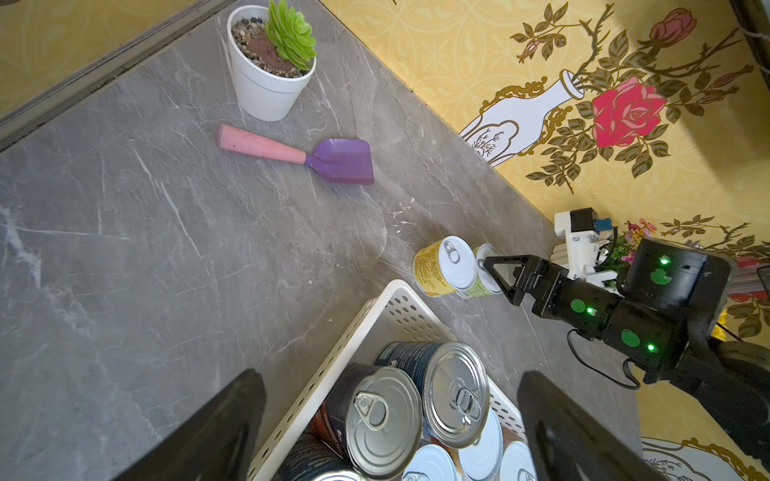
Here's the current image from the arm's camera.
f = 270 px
Find the left/right offset of the yellow can located at 445,263 relative to the tips of the gripper. Give it in centimetres.
Right 8.2 cm
I need to center on the pink handle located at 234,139. Shift left or right?
Left
how far till the fingertips are even with the yellow can located at 445,263
Give it in centimetres.
25.4 cm
Tell me whether the jaws would still fall short of the pink handle once pushed 10 cm along their axis. Write 1 for yes and 0 for no.
1
For alignment with the potted succulent located at 271,42, what lateral step should the arm take in centimetres?
Left 12.8 cm
